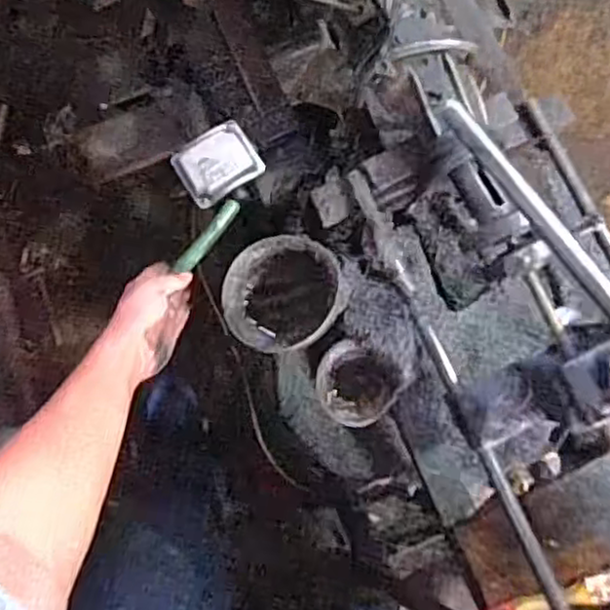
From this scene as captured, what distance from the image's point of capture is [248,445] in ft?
4.377

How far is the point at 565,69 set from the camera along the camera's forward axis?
4.681ft

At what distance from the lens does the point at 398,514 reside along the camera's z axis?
52.24 inches

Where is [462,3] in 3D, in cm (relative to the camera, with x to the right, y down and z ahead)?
(19.9, -38.5, 81.8)

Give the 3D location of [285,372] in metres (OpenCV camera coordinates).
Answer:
(-0.034, 0.094, 1.139)

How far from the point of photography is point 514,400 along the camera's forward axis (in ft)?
2.181

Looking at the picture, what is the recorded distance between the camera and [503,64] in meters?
0.814

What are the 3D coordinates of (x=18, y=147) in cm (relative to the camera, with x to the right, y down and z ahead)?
(-62.8, -35.3, 144.2)

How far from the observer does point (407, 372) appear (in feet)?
2.328

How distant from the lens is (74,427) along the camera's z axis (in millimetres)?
490

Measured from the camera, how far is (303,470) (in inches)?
52.54

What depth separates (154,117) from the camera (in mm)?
1212
